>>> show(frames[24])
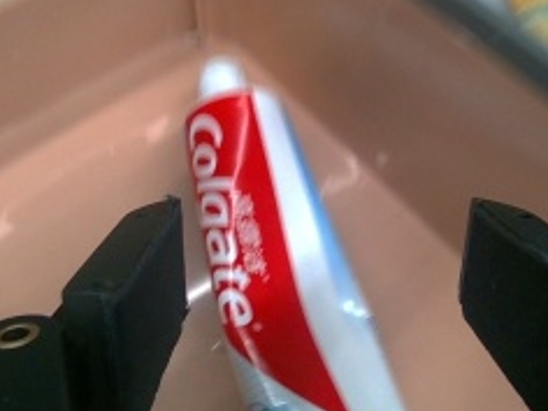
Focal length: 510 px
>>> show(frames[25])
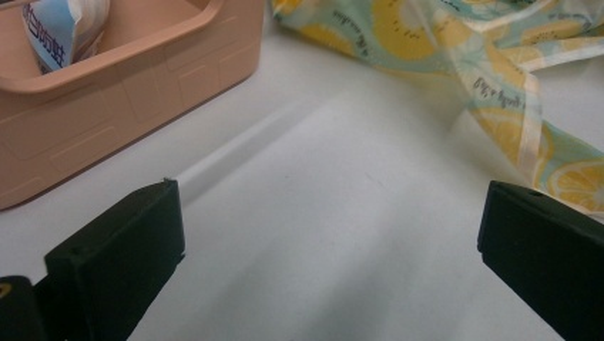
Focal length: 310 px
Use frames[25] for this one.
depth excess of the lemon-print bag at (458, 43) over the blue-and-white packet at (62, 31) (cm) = 3.2
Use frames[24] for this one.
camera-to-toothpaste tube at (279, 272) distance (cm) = 13.6
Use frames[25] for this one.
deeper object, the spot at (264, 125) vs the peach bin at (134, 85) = spot at (264, 125)
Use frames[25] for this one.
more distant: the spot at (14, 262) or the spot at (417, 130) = spot at (417, 130)
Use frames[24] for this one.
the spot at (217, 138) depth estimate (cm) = 14.2
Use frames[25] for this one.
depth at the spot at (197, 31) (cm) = 13.8
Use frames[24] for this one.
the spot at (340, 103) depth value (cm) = 19.3
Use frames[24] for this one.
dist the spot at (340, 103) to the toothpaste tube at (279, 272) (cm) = 8.4
